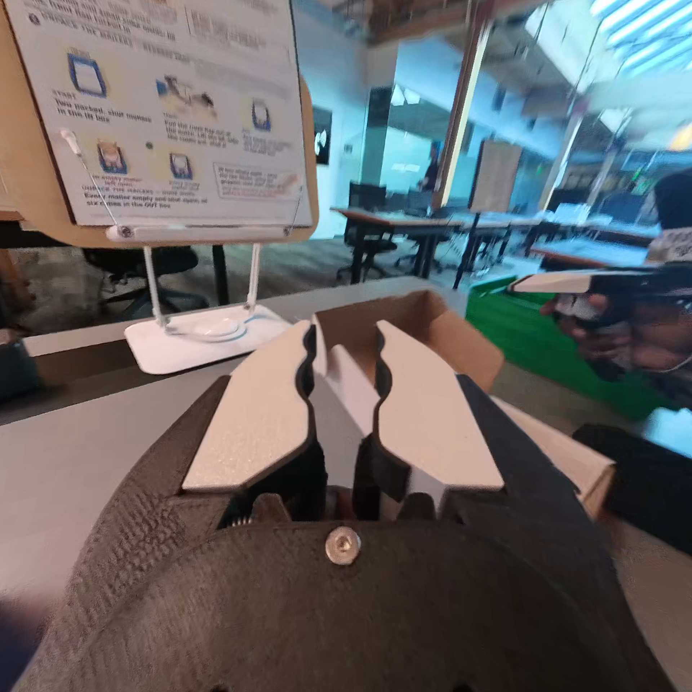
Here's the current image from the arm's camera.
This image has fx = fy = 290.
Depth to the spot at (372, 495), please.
232 millimetres

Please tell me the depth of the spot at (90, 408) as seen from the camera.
299 millimetres

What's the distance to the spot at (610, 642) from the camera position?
42 millimetres

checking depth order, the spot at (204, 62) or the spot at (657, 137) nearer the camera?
The spot at (204, 62)

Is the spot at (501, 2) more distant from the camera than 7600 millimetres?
No

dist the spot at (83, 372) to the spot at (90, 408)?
77 millimetres

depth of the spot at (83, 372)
347 millimetres

